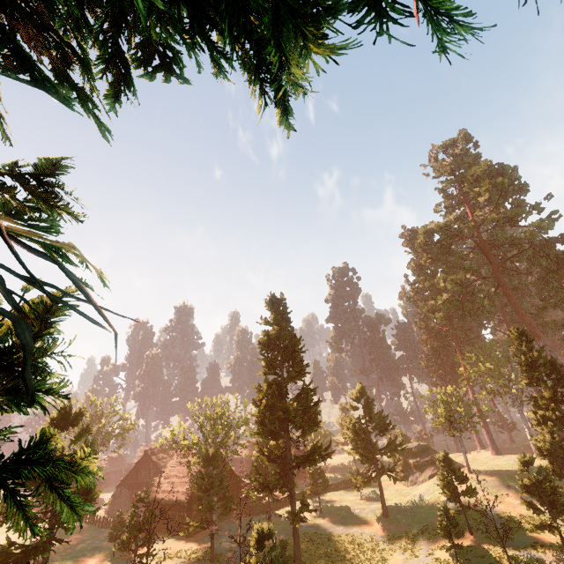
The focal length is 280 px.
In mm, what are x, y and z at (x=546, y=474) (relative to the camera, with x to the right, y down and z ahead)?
(19779, 14382, 21062)

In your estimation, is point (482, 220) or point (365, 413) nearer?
point (365, 413)

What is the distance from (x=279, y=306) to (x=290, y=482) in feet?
54.2

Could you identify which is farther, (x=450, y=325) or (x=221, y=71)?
(x=450, y=325)

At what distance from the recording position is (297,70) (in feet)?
5.35

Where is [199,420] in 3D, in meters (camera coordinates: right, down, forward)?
(-9.71, 16.35, 33.22)

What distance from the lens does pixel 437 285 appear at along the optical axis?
47781 mm

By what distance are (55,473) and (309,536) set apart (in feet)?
120

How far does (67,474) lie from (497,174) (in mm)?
64225

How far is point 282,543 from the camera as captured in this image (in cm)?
2159

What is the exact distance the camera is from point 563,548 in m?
20.3

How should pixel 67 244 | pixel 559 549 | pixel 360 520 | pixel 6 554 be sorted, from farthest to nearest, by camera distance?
pixel 360 520 → pixel 559 549 → pixel 6 554 → pixel 67 244

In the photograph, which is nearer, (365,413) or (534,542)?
(534,542)

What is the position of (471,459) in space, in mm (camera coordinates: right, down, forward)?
(30326, 28356, 45031)

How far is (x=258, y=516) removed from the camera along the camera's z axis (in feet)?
114

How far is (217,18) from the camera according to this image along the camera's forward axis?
12.3 feet

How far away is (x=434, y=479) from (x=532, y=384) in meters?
18.4

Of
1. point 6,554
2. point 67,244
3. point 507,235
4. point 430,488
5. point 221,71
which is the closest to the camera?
point 67,244

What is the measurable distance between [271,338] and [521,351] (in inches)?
1007

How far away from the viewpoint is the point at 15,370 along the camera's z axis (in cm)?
205

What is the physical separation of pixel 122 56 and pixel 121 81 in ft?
1.38

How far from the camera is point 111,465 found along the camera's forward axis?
6825cm

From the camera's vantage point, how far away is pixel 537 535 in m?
22.4
